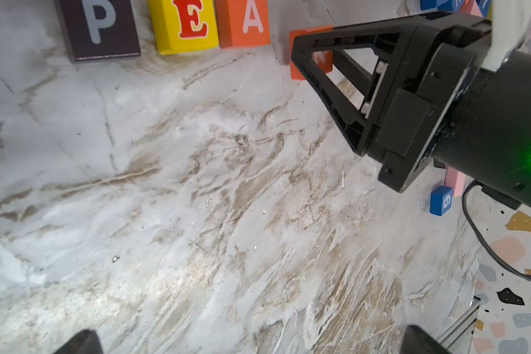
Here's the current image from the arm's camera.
forward reach from the gripper tips to the orange-red block at (239, 2) (centimeters) = 13
fingertip line-up move for the orange-red block at (239, 2) (centimeters; positive means right and down) = [-1, -9]
